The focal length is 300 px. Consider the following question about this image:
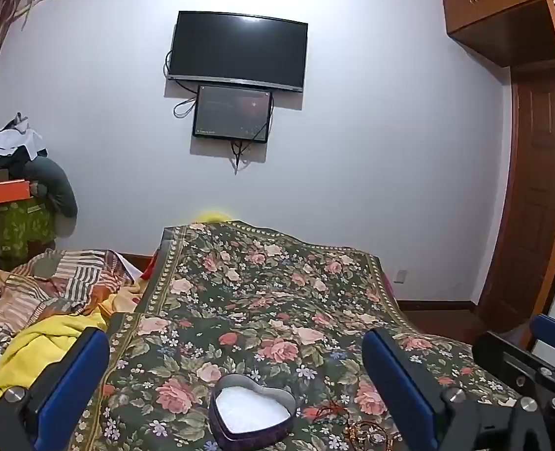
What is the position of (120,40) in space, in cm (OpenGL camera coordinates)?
(-88.2, 113.5, -138.3)

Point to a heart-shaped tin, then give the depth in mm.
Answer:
(252, 415), 289 mm

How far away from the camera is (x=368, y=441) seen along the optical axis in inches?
11.36

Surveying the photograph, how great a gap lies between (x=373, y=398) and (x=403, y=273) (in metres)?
1.79

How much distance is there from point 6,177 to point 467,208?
2907 millimetres

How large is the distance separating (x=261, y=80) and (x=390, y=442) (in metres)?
1.63

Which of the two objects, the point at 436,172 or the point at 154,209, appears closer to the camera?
the point at 154,209

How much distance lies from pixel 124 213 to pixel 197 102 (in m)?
0.77

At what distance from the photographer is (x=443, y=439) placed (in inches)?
2.12

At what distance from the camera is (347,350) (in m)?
0.44

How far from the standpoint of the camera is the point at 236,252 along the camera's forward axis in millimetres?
919

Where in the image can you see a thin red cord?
(329, 412)

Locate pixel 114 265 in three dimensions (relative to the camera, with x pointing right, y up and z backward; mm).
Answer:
(-618, -149, -1027)

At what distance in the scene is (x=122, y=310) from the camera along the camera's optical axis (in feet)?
1.95

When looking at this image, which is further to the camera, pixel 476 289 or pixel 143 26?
pixel 476 289

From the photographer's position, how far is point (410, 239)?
1926 millimetres

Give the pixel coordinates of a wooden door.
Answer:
(531, 203)

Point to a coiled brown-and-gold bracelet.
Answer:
(371, 439)

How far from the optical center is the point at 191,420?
285 millimetres

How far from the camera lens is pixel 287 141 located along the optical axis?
5.481 ft

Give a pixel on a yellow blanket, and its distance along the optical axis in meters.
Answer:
(38,346), 0.360 meters

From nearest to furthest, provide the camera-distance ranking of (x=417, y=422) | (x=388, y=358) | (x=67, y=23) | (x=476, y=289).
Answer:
1. (x=417, y=422)
2. (x=388, y=358)
3. (x=67, y=23)
4. (x=476, y=289)

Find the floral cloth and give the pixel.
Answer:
(235,302)
